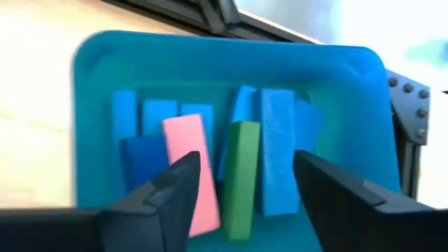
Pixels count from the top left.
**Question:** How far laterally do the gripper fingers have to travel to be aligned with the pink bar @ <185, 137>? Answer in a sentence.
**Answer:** It comes to 3.5cm to the left.

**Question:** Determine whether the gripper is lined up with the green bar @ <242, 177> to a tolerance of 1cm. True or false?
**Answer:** False

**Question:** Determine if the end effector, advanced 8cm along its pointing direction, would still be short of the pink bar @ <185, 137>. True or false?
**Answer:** False

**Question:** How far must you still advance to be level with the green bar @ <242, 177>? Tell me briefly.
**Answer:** Approx. 3.0cm.

